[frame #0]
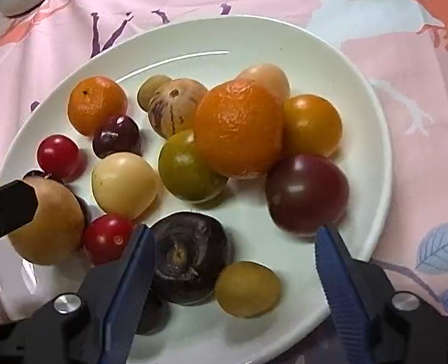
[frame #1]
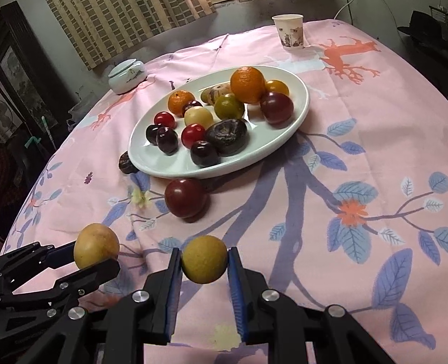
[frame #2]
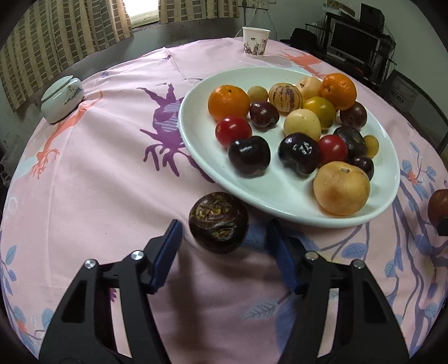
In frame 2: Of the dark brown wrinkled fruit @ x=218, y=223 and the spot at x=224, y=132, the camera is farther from the spot at x=224, y=132.
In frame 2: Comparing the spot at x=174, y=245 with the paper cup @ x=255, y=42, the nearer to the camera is the spot at x=174, y=245.
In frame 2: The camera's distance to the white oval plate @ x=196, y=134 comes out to 14.3 cm.
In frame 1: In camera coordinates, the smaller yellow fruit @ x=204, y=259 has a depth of 10.4 cm.
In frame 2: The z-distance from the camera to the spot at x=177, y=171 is 14.4 cm.
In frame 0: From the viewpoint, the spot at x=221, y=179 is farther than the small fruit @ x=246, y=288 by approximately 3.7 cm.
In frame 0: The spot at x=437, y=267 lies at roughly 15.5 cm from the camera.
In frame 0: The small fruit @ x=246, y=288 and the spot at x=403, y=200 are 9.5 cm apart.
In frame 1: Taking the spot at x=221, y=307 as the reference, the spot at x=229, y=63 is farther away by 32.7 cm.
